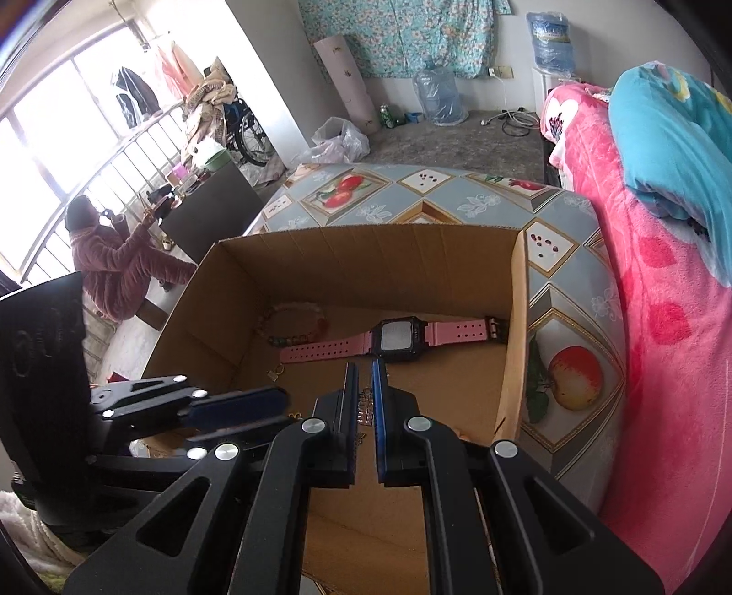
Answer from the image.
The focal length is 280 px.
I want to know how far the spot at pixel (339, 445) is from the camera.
Looks like 7.4 cm.

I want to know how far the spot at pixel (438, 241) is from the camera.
Looks like 18.5 cm.

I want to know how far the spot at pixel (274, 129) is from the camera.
Looks like 153.7 cm.

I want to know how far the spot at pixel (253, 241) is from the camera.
Looks like 26.6 cm.

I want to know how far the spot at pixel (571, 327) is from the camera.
Looks like 20.1 cm.

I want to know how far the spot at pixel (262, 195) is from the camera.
Looks like 171.7 cm.

